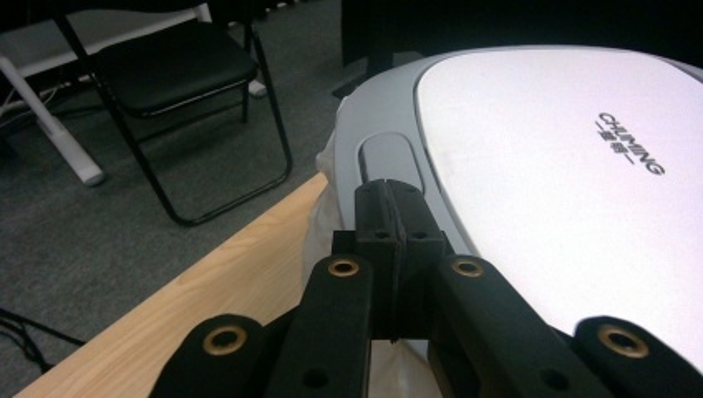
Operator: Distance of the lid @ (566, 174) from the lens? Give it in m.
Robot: Maybe 0.115 m.
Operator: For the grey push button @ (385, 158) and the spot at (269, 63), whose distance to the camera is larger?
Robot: The spot at (269, 63) is deeper.
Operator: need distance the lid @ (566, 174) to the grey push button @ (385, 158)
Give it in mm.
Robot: approx 62 mm
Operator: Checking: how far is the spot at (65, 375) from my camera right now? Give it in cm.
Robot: That's 31.4 cm.
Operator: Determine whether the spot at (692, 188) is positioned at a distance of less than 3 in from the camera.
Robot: No.
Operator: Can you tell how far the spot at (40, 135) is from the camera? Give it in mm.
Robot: 1403 mm, roughly.
